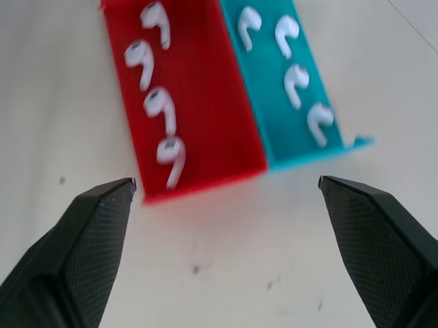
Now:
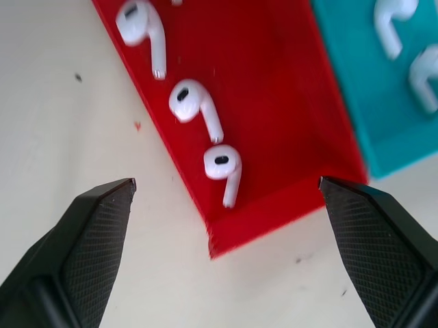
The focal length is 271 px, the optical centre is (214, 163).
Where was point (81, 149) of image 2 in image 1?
hidden
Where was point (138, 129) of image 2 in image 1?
hidden
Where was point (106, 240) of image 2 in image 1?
on the gripper
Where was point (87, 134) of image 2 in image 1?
hidden
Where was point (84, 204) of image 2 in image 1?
on the gripper
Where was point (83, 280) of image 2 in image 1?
on the gripper
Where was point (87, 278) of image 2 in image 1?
on the gripper
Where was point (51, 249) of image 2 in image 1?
on the gripper
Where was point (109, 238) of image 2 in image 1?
on the gripper
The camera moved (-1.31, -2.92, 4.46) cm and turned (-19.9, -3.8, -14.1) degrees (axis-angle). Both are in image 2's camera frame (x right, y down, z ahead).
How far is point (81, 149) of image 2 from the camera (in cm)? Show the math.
Same point in image 1: hidden, so can't triangulate
Depth by eye ~ 13.5 cm
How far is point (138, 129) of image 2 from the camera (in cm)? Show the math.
Same point in image 1: hidden, so can't triangulate
Depth by eye ~ 13.5 cm
